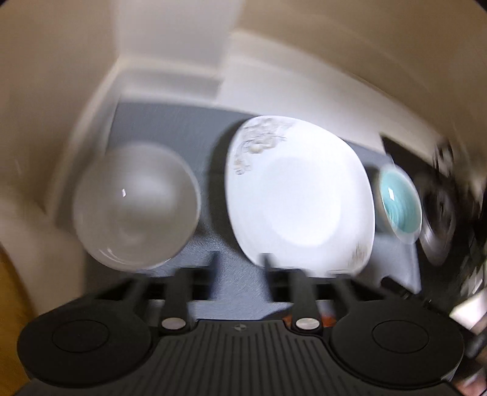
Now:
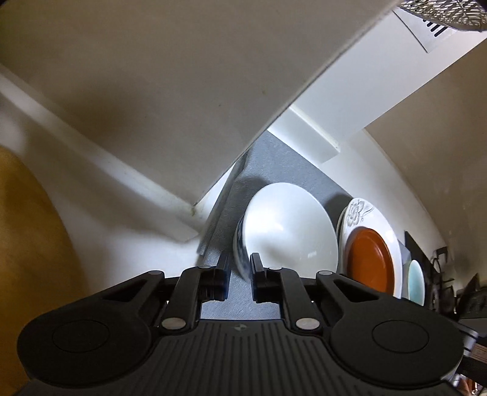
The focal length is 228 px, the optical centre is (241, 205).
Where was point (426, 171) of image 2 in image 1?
[375, 59]
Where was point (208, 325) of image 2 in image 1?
on the gripper
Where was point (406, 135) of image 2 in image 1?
[324, 26]
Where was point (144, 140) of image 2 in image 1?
out of view
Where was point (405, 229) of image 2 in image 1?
[381, 134]
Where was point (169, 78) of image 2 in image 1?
out of view
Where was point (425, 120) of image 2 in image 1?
out of view
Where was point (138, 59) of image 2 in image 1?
out of view
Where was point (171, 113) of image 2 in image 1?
out of view
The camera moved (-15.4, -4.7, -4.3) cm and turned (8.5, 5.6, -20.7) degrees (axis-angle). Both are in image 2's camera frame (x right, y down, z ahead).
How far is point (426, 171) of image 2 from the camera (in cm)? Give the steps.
Match in image 1: (375, 59)
Lens distortion: too large to triangulate
Depth by eye ≈ 42.6 cm
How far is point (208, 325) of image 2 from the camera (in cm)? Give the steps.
Match in image 1: it moves with the camera, so can't triangulate
Depth by eye ≈ 6.0 cm
